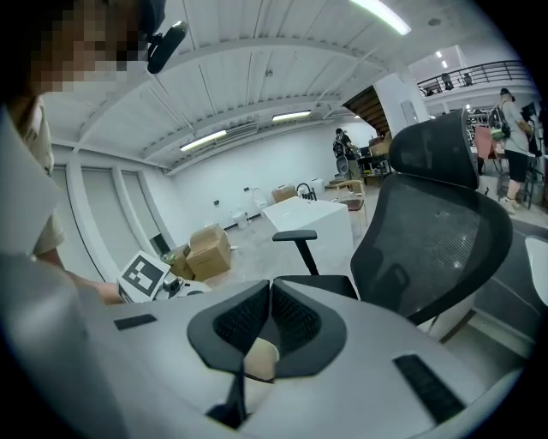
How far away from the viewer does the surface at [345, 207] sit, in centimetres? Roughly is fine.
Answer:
126 centimetres
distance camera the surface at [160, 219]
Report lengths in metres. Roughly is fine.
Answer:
2.60 metres
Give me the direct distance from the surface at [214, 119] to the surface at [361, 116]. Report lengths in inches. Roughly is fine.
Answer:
185 inches
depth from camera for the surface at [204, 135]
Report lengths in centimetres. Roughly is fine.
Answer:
290 centimetres
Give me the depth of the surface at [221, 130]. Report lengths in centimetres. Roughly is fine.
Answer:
266 centimetres
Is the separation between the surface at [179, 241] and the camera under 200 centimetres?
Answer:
No
